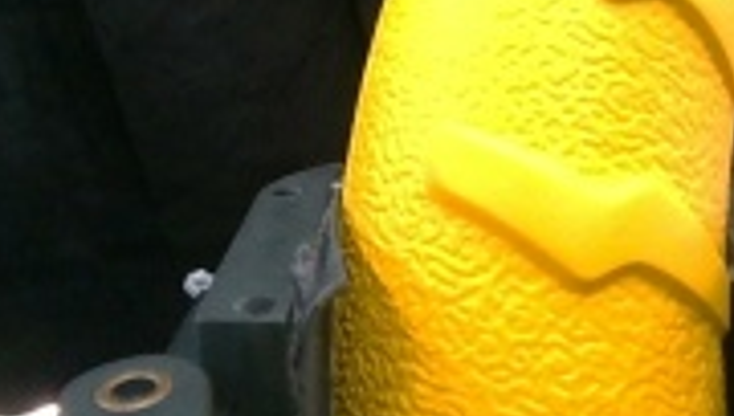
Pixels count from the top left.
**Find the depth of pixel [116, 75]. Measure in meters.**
1.305 m

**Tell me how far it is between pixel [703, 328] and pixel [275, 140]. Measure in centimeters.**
131.6 cm

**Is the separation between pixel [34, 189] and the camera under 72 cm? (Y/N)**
N

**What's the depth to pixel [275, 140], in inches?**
54.4 in

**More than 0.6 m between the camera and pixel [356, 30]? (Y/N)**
Y

